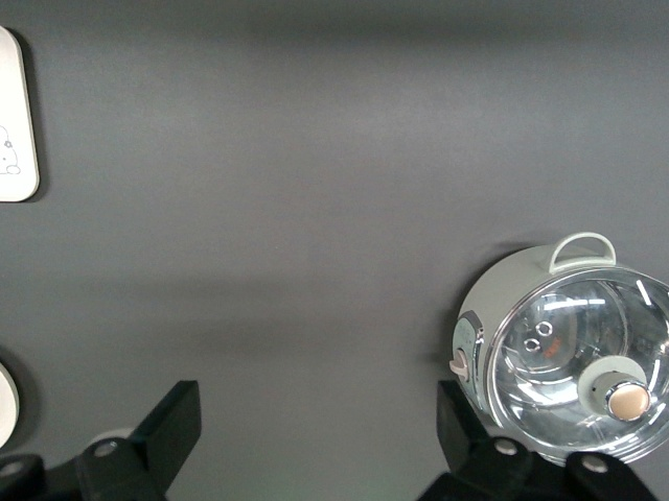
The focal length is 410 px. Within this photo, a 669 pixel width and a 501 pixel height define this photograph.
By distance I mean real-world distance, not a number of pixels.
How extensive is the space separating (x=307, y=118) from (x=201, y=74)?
14.8 centimetres

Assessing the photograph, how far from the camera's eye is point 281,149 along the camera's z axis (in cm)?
53.6

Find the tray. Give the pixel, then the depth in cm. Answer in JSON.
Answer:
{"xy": [17, 125], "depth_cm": 52.7}

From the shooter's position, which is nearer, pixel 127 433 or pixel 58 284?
pixel 58 284

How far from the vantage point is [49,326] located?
0.59m

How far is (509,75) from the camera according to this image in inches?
20.31

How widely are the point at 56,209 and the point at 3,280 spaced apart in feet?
0.45

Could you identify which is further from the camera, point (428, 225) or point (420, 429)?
point (420, 429)

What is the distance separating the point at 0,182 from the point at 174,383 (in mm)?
365

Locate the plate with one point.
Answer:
(6, 402)

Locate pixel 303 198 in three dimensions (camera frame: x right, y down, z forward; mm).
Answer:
(-45, -72, 548)

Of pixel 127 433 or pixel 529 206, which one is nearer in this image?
pixel 529 206

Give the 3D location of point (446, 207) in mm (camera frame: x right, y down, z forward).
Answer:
(149, -61, 549)

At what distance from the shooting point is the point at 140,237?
22.04 inches

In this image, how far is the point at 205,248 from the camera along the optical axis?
22.15 inches

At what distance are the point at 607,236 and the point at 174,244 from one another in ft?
1.98

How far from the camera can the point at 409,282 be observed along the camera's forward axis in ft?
1.87

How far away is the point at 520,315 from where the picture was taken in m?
0.45

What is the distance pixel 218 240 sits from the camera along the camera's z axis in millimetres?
560

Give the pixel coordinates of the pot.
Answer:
[564, 354]
